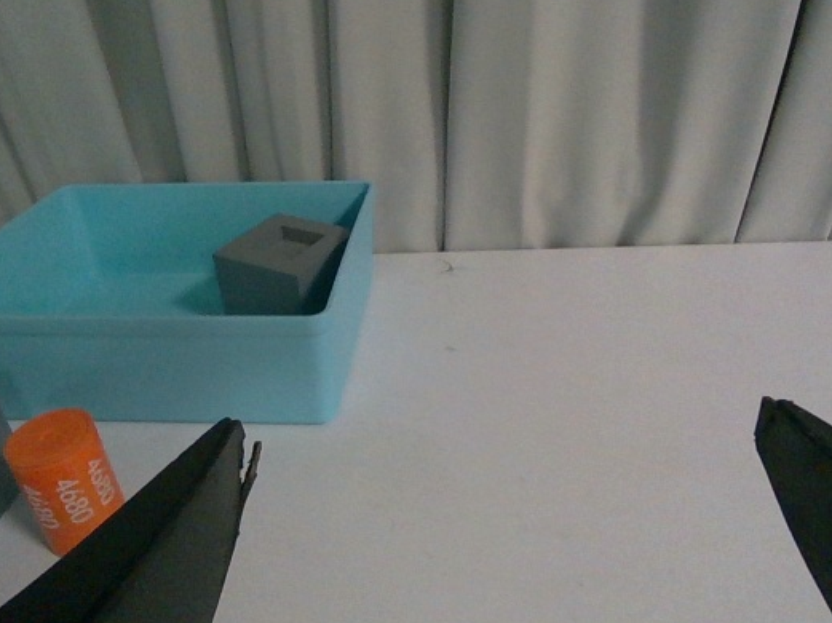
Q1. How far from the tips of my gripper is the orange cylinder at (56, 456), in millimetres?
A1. 333 mm

